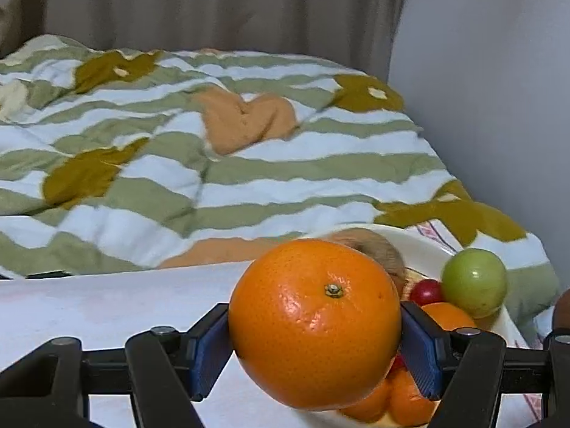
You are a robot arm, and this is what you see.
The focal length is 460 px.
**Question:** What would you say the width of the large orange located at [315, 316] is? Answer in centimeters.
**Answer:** 5.1 cm

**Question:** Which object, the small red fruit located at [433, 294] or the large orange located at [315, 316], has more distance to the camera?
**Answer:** the small red fruit

